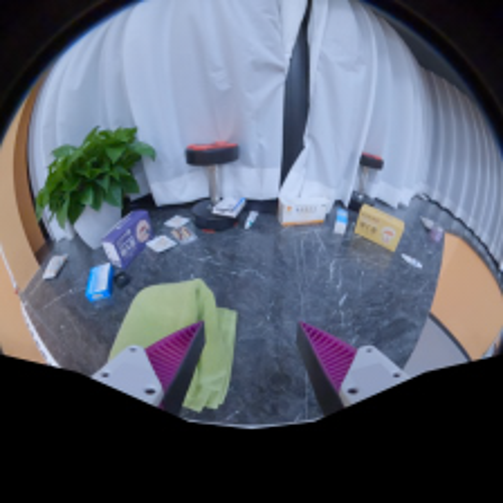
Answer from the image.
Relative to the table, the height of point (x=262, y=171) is 6.4 inches.
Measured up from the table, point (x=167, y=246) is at 0.0 inches.
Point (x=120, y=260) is 1.2 inches above the table.
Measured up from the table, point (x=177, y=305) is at 3.4 inches.
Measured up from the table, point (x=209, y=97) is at 16.5 inches.
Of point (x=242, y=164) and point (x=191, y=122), point (x=191, y=122) is higher.
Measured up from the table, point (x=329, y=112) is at 15.5 inches.
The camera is 13.1 inches above the table.
